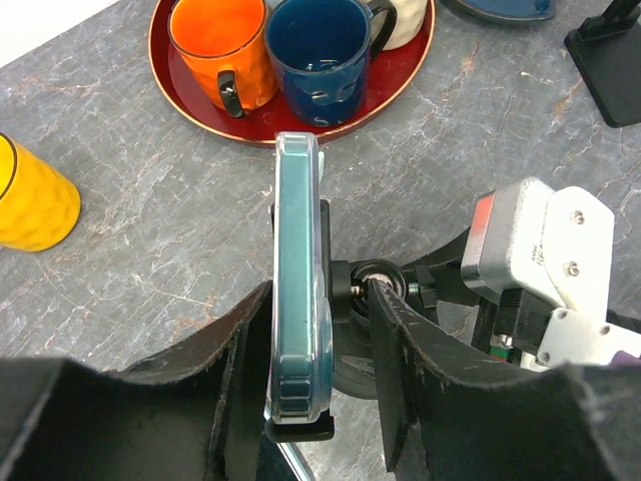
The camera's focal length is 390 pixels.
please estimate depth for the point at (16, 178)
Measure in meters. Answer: 0.311 meters
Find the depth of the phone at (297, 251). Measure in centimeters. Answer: 9.4 centimeters
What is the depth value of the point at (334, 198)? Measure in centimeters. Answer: 37.0 centimeters
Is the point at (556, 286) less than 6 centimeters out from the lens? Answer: No
